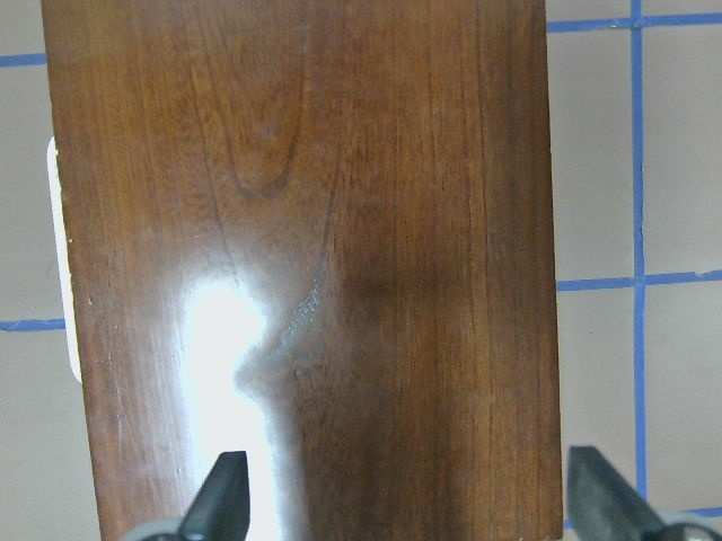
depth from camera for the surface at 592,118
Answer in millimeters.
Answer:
490 millimeters or so.
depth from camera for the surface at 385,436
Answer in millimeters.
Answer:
288 millimeters or so.
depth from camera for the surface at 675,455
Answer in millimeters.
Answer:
521 millimeters or so.
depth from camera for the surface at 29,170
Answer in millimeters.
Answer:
481 millimeters or so.
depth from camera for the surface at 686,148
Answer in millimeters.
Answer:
495 millimeters or so.
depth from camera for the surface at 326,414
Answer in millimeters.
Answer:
286 millimeters or so.
